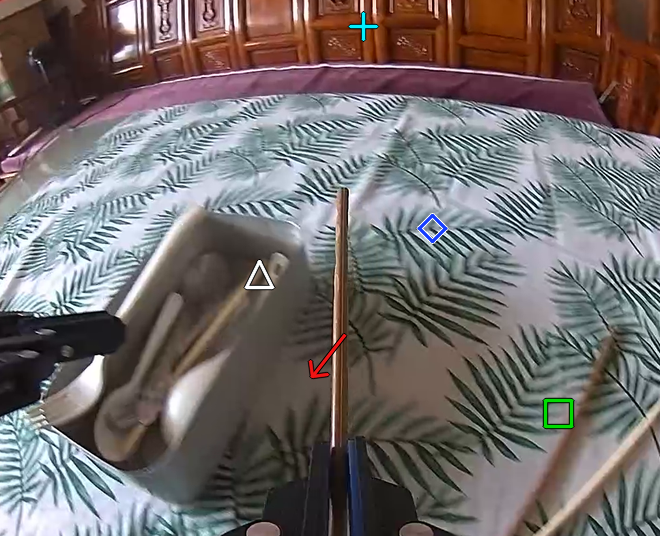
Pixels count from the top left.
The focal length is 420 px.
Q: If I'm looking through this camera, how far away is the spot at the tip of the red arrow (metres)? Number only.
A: 0.274
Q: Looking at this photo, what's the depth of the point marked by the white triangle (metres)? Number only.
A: 0.341
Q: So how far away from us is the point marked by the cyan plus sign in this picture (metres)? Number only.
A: 1.145
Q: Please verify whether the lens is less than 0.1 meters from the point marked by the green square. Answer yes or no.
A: No.
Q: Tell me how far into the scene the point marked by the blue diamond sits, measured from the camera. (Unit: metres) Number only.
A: 0.371
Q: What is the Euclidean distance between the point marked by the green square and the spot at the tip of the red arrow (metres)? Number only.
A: 0.165
